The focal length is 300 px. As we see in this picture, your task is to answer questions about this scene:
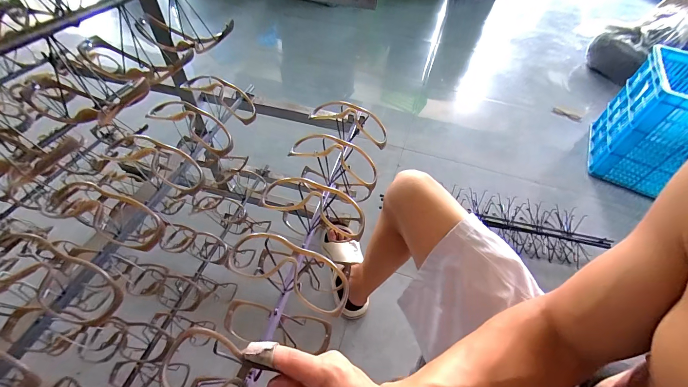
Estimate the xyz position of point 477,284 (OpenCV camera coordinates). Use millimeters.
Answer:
(187, 128, 417)

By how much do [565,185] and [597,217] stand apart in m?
0.17

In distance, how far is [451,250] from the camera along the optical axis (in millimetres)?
435

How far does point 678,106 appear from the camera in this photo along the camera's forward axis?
3.251 feet

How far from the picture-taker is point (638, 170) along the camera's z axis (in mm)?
1149

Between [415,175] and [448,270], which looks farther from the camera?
[415,175]

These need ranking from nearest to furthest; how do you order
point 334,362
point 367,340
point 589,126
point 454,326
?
1. point 334,362
2. point 454,326
3. point 367,340
4. point 589,126

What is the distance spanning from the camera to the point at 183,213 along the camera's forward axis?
640 millimetres

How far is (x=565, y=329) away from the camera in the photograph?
280 mm

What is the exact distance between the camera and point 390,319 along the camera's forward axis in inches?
31.15

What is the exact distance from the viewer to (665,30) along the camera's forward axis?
1.69 meters

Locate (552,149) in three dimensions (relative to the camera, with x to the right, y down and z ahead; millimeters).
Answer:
(992, -209, 1407)

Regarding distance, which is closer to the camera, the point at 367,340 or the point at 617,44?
the point at 367,340

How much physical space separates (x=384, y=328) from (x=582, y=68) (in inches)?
88.51

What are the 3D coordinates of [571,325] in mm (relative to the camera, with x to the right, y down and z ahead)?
(211, 123, 275)

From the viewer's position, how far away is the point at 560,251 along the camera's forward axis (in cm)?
92.3

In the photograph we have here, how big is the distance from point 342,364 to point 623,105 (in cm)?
163.9

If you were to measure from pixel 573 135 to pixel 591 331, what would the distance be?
1.57 meters

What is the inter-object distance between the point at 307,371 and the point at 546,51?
2859 mm

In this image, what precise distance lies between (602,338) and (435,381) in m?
0.15

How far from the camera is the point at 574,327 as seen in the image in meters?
0.27

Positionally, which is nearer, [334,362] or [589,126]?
[334,362]

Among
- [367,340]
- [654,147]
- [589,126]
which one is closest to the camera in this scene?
[367,340]
